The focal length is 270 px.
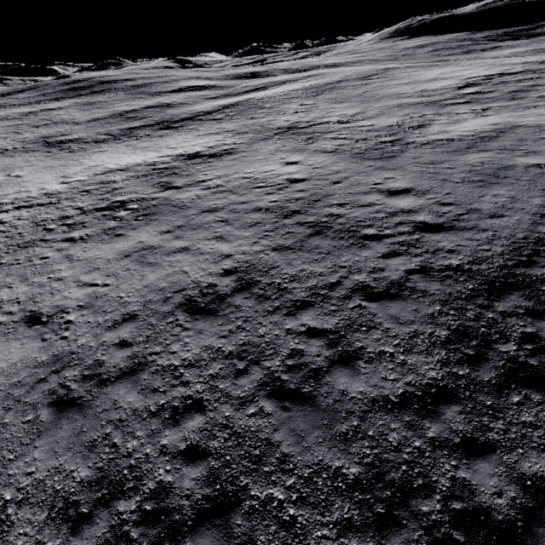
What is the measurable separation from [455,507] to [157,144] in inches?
1353

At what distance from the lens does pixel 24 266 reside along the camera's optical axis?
12648 mm

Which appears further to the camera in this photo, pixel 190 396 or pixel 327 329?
pixel 327 329

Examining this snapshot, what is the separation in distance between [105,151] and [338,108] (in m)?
25.3

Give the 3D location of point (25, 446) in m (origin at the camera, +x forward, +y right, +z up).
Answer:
(6.54, -5.91, -4.18)

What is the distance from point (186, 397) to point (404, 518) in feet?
17.0

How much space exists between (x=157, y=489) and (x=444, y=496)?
5.58 m

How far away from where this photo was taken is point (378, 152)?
16625 millimetres

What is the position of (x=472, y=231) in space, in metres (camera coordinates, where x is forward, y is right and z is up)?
(9.82, 7.20, 1.49)

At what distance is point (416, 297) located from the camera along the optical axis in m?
8.20

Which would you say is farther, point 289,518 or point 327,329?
point 327,329

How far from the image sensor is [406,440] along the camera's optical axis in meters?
5.67

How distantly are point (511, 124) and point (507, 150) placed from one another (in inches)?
167

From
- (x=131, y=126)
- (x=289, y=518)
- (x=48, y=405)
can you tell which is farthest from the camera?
(x=131, y=126)

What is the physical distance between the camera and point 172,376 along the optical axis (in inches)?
292

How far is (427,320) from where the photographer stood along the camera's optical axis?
24.8ft

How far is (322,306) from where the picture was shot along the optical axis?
27.8ft

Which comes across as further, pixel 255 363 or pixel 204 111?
pixel 204 111

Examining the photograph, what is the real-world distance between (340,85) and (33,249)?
4001 cm

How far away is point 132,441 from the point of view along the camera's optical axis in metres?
6.34

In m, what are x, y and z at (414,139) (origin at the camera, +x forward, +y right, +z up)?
(17.12, 8.91, 8.38)

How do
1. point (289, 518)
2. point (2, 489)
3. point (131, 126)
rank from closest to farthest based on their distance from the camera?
point (289, 518) < point (2, 489) < point (131, 126)

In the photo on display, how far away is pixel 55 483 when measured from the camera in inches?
233
